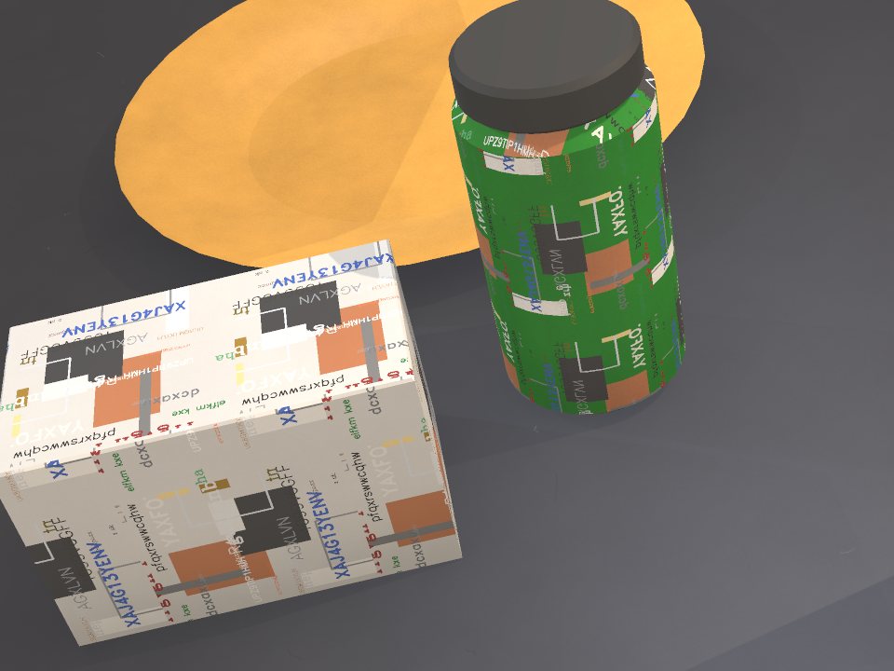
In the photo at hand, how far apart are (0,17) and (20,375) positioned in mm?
417

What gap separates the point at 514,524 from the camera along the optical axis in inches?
19.16

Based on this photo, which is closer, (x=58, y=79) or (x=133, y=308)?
(x=133, y=308)

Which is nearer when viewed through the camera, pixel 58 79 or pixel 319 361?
pixel 319 361

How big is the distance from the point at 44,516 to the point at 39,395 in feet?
0.118

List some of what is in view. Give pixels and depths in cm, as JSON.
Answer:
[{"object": "plate", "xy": [331, 127], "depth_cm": 67.4}, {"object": "box", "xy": [224, 445], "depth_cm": 43.7}]

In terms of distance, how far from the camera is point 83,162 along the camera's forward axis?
2.291 feet

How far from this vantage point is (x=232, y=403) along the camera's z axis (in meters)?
0.438

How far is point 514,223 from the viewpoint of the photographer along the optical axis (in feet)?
1.524

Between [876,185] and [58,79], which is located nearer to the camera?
[876,185]

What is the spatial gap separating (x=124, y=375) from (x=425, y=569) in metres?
0.108

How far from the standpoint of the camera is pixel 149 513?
450mm

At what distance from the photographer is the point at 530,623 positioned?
45.6cm

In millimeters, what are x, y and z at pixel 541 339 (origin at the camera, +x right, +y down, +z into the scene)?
(30, 1, 493)

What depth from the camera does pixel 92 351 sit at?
46.7 cm

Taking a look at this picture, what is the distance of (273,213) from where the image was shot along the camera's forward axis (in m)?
0.628

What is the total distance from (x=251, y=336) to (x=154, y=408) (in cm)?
3.6

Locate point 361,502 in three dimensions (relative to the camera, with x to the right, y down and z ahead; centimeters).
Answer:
(-2.5, 4.9, 45.9)
